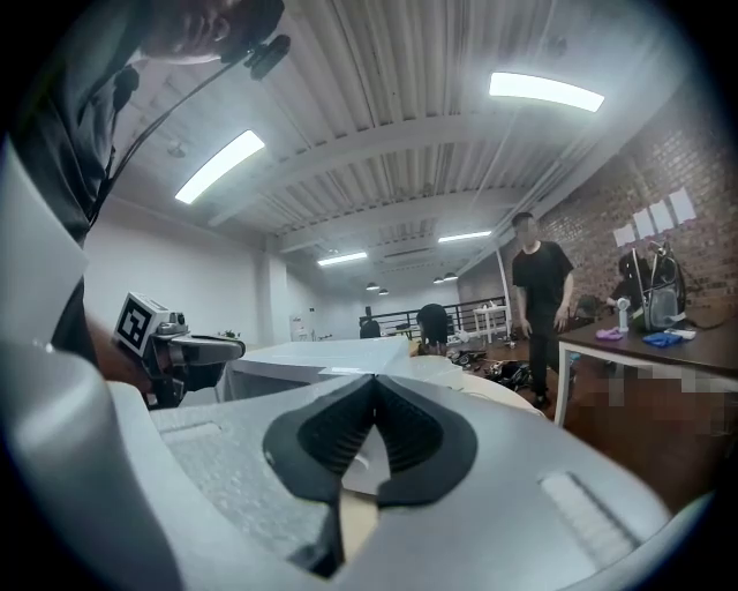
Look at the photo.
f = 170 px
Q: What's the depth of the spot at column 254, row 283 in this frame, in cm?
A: about 301.9 cm
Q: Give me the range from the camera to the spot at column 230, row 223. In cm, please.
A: about 248.6 cm
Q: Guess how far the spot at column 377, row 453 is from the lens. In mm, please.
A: about 199 mm
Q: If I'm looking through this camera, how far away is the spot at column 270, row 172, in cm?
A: about 169.7 cm
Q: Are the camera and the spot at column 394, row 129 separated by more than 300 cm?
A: no
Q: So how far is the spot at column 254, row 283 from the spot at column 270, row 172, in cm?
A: about 213.0 cm
